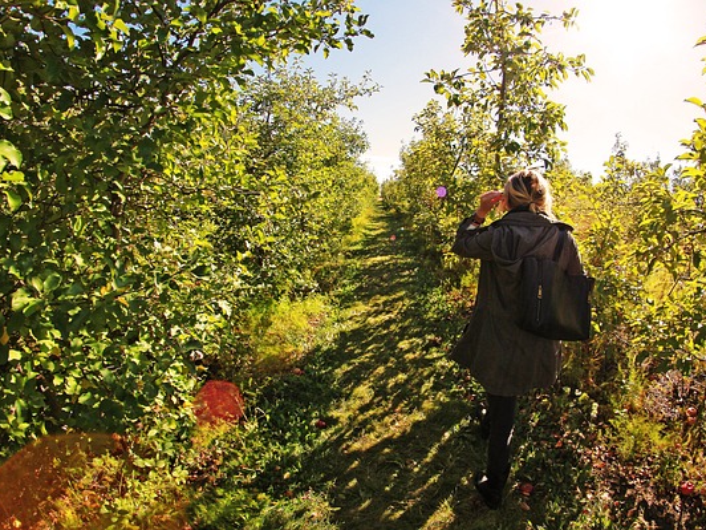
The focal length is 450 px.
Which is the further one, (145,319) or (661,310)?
(661,310)

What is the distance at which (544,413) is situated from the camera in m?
4.23

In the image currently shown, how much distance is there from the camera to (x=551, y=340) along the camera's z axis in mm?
3035

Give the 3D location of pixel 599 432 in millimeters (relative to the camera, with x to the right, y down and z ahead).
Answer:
(2110, 1433, 3807)

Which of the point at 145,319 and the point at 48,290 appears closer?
the point at 48,290

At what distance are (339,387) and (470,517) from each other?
7.32 ft

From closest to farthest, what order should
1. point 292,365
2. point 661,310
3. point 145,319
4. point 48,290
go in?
1. point 48,290
2. point 145,319
3. point 661,310
4. point 292,365

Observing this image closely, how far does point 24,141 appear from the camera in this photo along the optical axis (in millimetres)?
2068

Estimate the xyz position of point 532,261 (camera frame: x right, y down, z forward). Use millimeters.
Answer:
(1129, -25, 2798)

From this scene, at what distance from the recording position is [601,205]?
460 cm

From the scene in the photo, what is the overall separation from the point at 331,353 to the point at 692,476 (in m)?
3.92

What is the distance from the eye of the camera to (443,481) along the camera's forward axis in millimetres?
3612

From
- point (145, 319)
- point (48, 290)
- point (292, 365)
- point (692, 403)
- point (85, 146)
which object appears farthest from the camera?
point (292, 365)

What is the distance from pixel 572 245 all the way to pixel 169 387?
2.58 meters

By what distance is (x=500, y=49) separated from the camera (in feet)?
16.1

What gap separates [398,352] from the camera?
6002mm

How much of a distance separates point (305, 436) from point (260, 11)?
3458mm

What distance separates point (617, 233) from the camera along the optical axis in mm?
4349

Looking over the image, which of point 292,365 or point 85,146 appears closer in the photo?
point 85,146

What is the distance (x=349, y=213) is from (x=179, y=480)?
45.4 feet

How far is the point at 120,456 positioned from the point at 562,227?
3486mm

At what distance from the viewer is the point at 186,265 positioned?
113 inches

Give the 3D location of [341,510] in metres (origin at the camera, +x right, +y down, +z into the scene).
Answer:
(-0.08, 1.84, 3.39)
